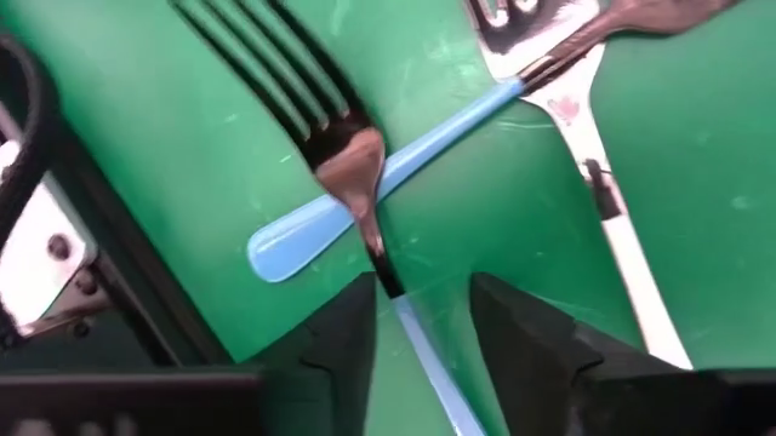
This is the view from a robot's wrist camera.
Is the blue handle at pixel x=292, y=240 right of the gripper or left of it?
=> left
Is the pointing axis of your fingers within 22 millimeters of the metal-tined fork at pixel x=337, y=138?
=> no
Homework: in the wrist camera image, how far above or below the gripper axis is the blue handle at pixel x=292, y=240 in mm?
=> up by 9 millimeters
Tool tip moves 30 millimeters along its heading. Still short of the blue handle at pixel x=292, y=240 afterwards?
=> no
